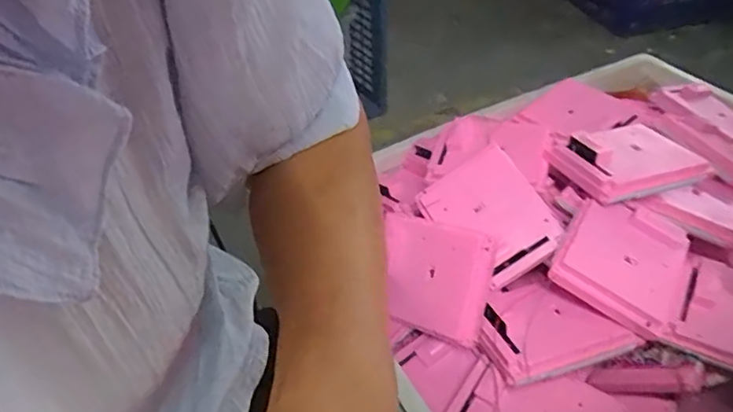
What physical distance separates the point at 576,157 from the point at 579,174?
26 mm

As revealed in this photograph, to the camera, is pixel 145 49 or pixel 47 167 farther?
pixel 145 49

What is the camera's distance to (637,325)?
590 mm

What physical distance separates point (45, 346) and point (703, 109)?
1028 mm

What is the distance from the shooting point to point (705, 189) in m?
0.74

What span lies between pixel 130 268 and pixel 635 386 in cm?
59.8

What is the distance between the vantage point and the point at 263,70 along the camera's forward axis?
24.0cm

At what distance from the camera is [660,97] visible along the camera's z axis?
913 mm

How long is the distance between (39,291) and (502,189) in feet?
1.91

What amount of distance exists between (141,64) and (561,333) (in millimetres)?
556

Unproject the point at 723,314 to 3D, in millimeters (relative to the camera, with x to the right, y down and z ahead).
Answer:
(391, 119, 602)

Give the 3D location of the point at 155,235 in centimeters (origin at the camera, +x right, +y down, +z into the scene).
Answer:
(-8.8, 1.2, 23.0)

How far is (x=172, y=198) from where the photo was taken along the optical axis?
9.37 inches

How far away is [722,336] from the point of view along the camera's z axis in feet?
1.91

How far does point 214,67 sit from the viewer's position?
0.22 metres

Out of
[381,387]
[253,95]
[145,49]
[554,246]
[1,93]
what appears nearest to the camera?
[1,93]

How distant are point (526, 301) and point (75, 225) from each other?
55.8cm

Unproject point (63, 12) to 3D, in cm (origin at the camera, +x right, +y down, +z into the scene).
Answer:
(-8.9, -5.6, 16.1)

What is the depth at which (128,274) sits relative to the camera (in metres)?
0.21

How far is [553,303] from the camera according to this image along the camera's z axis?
64.5 cm

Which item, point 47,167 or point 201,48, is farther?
point 201,48

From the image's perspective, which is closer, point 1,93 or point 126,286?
point 1,93

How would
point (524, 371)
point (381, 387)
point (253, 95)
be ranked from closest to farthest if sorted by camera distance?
1. point (381, 387)
2. point (253, 95)
3. point (524, 371)
